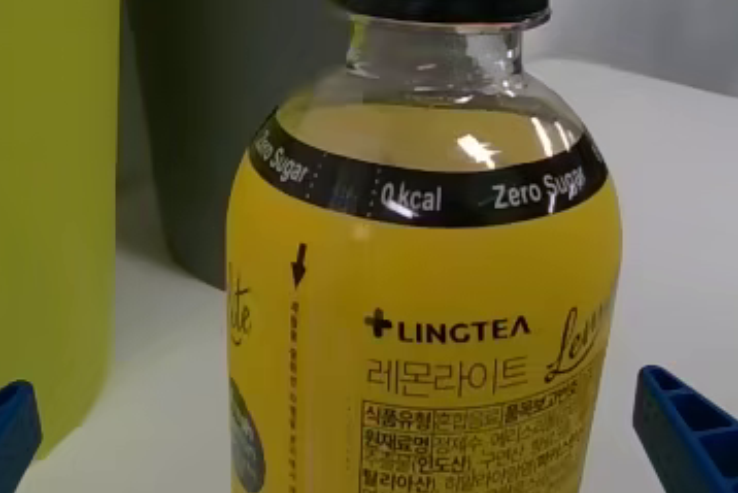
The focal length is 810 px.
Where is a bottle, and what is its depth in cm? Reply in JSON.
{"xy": [419, 283], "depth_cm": 10.2}
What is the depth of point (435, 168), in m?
0.104
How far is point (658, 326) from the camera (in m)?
0.375
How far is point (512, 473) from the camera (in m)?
0.116
